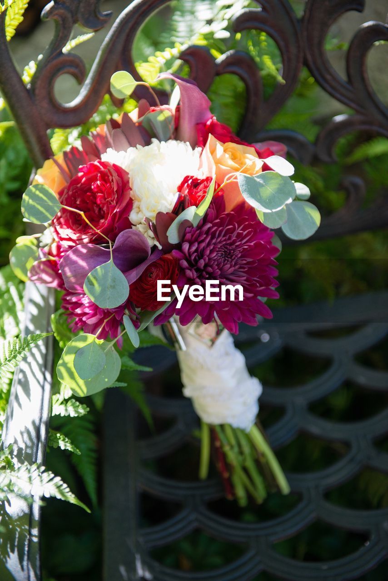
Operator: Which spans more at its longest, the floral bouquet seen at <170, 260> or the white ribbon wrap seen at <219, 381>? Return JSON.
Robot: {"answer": "floral bouquet"}
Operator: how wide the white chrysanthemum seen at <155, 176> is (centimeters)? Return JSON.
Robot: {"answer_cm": 8.5}
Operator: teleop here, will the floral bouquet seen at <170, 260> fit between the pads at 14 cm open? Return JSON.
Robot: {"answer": false}
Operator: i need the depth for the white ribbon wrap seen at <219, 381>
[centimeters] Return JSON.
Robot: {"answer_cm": 86.5}
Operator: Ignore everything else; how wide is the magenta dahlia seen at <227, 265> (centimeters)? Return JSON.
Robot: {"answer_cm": 11.4}
